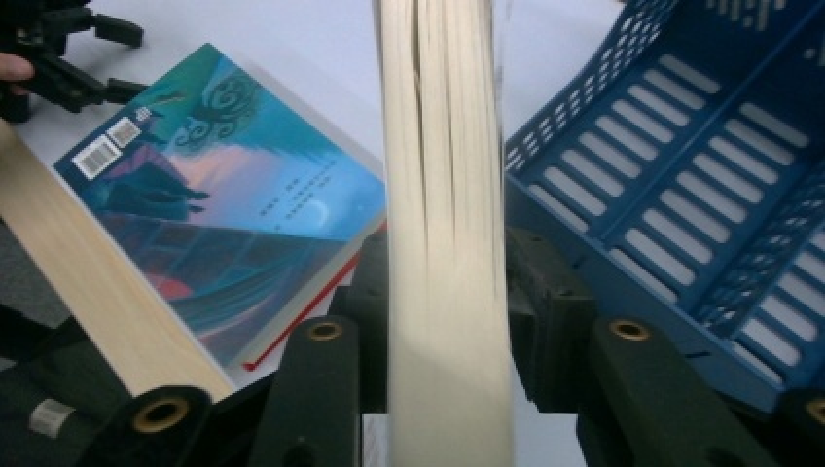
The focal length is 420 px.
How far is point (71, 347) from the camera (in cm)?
48.0
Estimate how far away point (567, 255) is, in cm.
27.4
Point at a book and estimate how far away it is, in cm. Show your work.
Position in the image: (232, 201)
Endpoints: (145, 273), (316, 126)
Apparent size = √((316 - 145)² + (273 - 126)²) = 225 px
True size ≈ 16.8 cm
Distance from the camera = focal length × true size / apparent size = 420 × 16.8 / 225 = 31.4 cm
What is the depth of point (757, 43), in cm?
34.2
